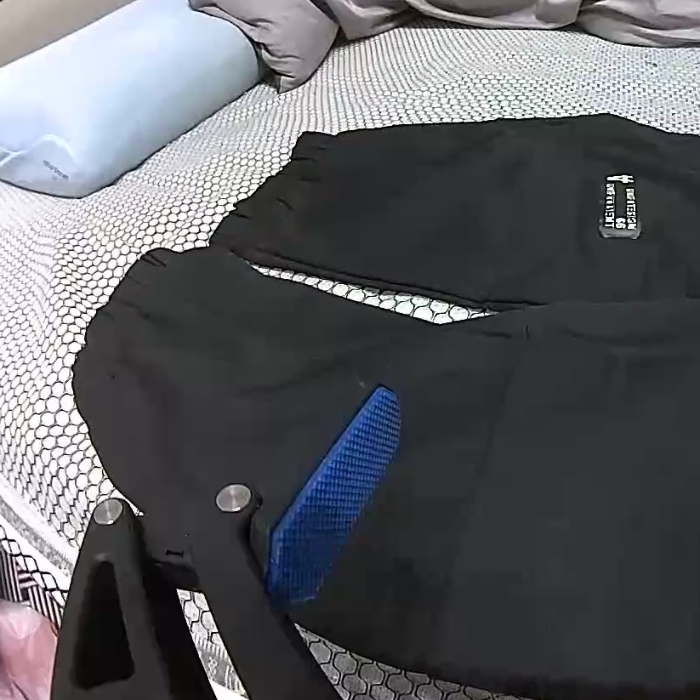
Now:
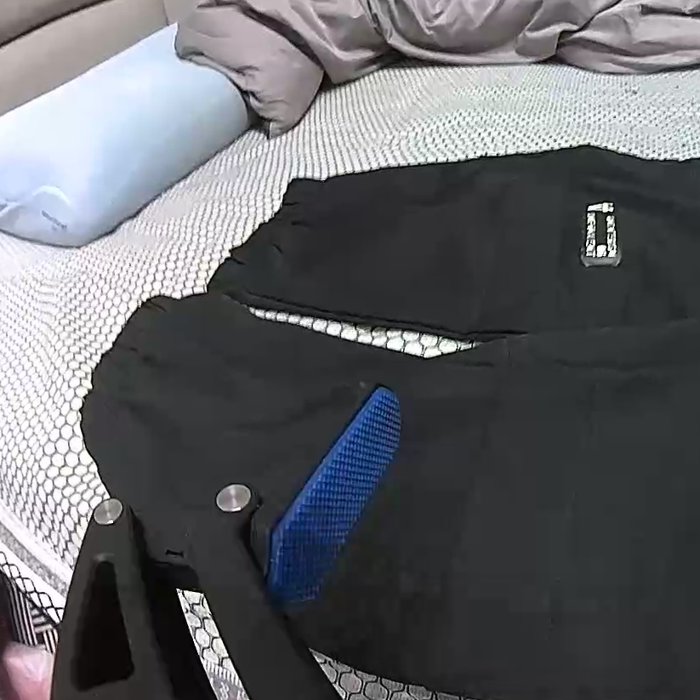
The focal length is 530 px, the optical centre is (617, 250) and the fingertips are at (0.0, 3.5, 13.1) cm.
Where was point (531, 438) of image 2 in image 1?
[545, 415]
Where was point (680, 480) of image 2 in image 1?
[697, 467]
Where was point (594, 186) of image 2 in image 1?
[614, 156]
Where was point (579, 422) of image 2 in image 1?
[595, 400]
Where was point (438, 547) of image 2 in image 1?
[441, 533]
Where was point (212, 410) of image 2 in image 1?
[211, 371]
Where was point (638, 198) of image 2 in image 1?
[658, 171]
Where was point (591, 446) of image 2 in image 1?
[607, 427]
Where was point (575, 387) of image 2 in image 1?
[589, 362]
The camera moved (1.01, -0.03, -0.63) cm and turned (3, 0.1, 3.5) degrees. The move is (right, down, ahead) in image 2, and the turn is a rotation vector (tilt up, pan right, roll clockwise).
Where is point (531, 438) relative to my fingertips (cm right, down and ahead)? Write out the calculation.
Same point in image 1: (545, 415)
Lens distortion: too large to triangulate
Estimated depth ≈ 19.5 cm
Right of the camera ≈ -3.4 cm
Down from the camera ≈ 7.3 cm
Offset = (right, down, depth) − fingertips = (-3.4, 7.3, 19.5) − (0.0, 3.5, 13.1) = (-3.4, 3.8, 6.4) cm
If I closed now, would that point be between the fingertips? no
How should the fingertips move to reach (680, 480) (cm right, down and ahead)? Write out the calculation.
Same point in image 1: (697, 467)
Lens distortion: too large to triangulate
Estimated depth ≈ 17.7 cm
Right of the camera ≈ 2.3 cm
Down from the camera ≈ 8.3 cm
Offset = (right, down, depth) − fingertips = (2.3, 8.3, 17.7) − (0.0, 3.5, 13.1) = (2.3, 4.8, 4.6) cm
If I closed now, would that point be between the fingertips? no
